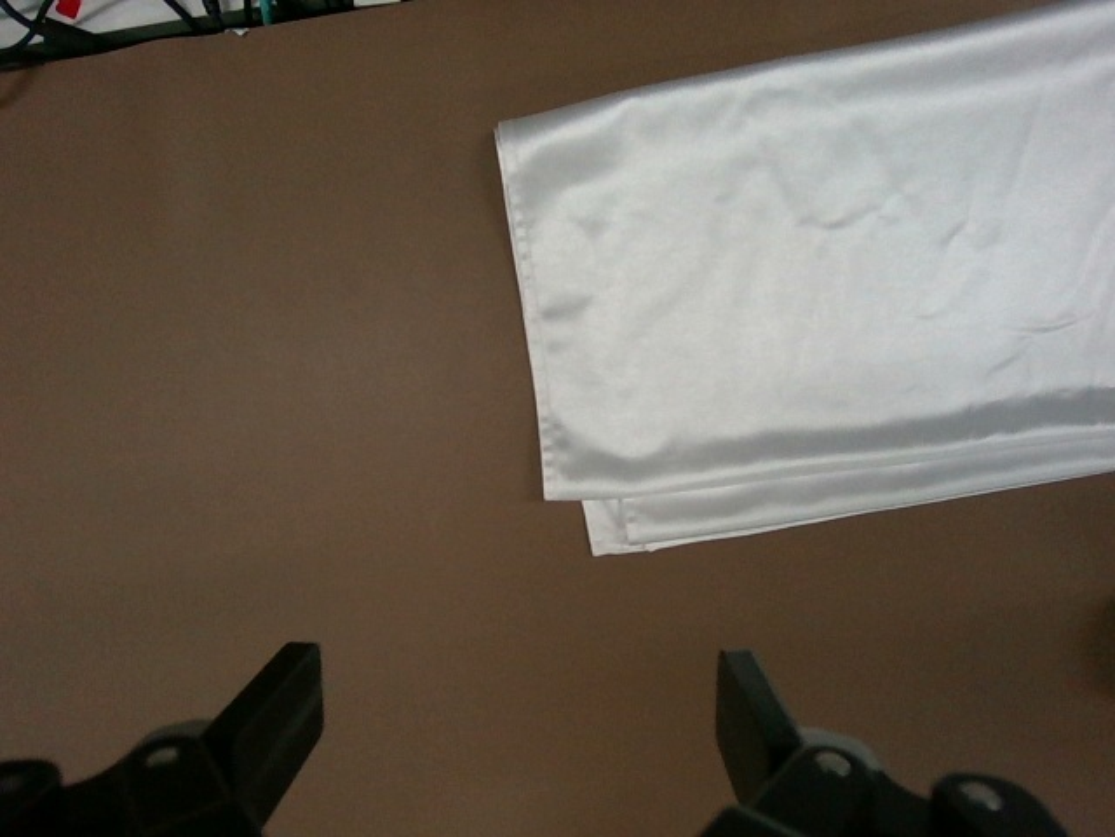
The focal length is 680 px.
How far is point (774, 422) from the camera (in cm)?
54.0
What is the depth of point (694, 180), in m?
0.532
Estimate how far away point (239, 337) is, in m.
0.569
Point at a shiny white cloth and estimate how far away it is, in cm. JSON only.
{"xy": [819, 278], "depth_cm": 53.3}
